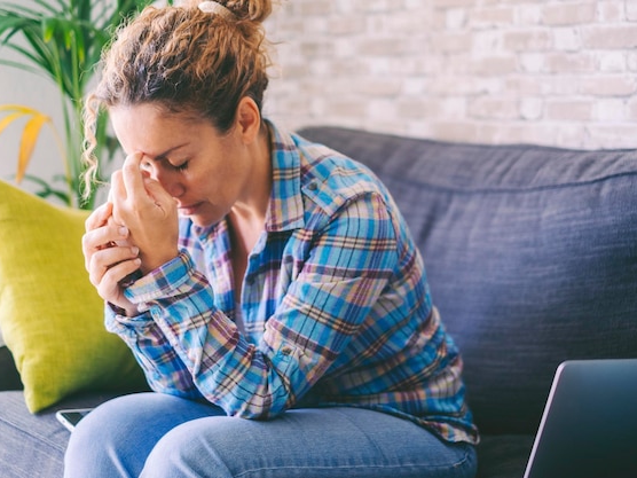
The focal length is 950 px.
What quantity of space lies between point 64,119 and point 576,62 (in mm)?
1410

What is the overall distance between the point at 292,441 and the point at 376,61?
65.4 inches

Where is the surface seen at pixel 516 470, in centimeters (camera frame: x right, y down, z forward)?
(32, 38, 154)

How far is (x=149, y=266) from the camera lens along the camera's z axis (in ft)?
4.60

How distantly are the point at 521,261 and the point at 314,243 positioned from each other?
0.49m

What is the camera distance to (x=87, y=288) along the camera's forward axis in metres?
1.82

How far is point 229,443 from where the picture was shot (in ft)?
4.20

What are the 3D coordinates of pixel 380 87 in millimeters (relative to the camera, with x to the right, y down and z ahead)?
(182, -440, 2764)

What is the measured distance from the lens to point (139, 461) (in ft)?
4.59

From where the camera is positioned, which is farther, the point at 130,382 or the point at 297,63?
the point at 297,63

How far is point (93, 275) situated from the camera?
4.67 feet

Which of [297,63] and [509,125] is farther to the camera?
[297,63]

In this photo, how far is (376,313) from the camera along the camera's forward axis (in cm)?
151

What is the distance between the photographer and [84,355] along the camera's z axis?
68.9 inches

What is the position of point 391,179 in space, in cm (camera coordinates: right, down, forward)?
(16, -13, 213)

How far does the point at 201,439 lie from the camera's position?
1.27 m

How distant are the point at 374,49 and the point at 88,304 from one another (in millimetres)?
1319

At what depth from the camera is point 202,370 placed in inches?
54.5

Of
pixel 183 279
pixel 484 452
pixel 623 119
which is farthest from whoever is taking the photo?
pixel 623 119

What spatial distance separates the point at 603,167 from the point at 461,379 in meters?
0.50

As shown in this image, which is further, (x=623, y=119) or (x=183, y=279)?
(x=623, y=119)

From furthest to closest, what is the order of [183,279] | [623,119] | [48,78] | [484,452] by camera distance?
[48,78]
[623,119]
[484,452]
[183,279]

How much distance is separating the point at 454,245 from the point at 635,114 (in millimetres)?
560
